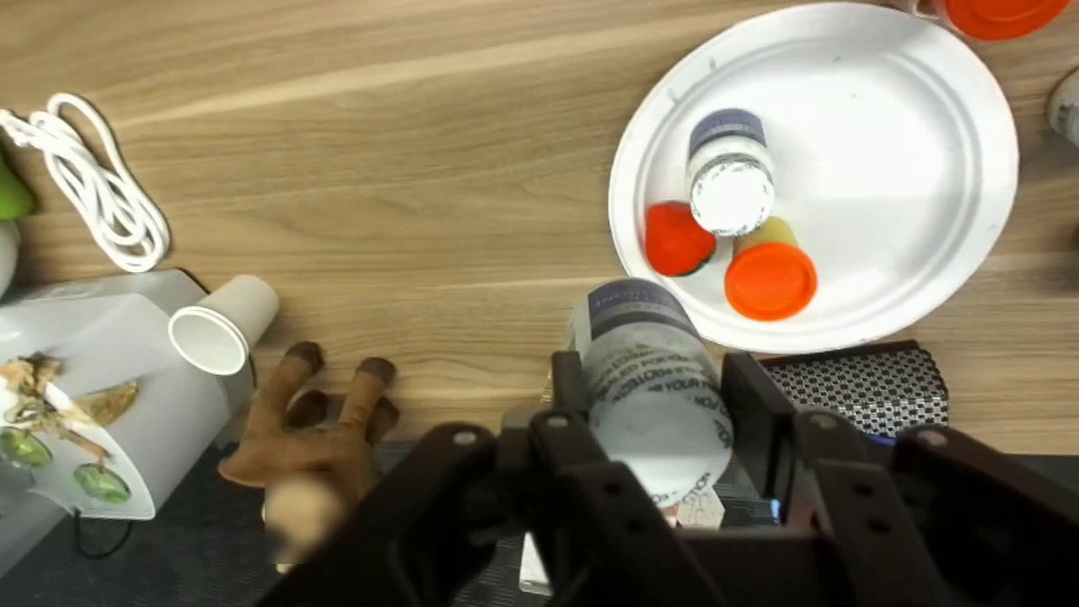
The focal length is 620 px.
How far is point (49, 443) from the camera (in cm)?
47.3
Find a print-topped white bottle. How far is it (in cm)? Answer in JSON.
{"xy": [661, 418], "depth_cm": 15.3}
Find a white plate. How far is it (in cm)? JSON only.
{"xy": [874, 95], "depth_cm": 33.3}
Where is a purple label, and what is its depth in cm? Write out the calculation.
Position in the image: (725, 123)
Opposite edges: (691, 134), (762, 125)
Apparent size = sqrt((762 - 691)^2 + (134 - 125)^2) = 72 px
Real size ≈ 3.7 cm
Depth = focal length * real size / apparent size = 620 * 3.7 / 72 = 31.9 cm
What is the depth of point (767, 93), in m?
0.345
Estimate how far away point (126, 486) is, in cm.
48.5
